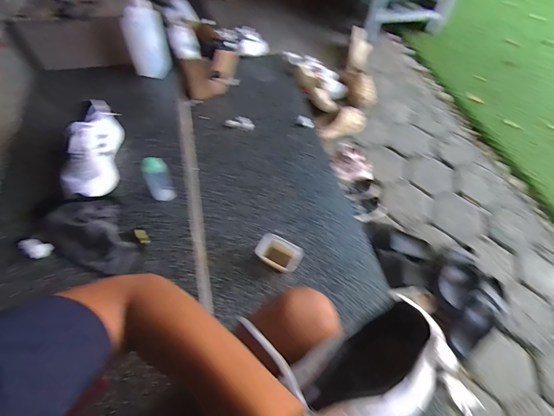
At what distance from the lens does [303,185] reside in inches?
42.67

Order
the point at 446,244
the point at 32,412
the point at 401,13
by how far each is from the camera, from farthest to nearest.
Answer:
the point at 401,13 → the point at 446,244 → the point at 32,412

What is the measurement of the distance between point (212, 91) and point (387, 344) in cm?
123.2

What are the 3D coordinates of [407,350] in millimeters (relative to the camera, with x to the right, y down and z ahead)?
(115, 126, 273)

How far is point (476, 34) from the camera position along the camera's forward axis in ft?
6.606

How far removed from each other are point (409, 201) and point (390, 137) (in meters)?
0.364

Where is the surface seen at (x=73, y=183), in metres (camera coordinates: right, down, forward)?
(-0.502, -0.061, 0.758)

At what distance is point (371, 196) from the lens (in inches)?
47.98

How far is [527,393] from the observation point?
34.56 inches

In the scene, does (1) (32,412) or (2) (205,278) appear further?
(2) (205,278)

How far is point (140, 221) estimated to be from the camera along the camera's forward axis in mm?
784

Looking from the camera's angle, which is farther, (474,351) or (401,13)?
(401,13)

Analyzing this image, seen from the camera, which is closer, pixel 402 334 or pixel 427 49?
pixel 402 334

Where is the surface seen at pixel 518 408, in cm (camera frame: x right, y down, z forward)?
(67.5, 55.9, 86.2)

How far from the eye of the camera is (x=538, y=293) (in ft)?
3.487

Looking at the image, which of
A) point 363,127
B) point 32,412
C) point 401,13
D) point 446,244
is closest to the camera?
point 32,412

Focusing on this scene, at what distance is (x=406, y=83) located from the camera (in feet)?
5.315

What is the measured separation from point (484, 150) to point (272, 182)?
110.1 cm

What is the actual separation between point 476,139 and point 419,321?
1.564m

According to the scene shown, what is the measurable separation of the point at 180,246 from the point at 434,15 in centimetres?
207.8

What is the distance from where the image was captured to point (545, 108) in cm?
155.8

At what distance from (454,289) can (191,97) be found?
3.902ft

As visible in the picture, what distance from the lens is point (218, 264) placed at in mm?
897
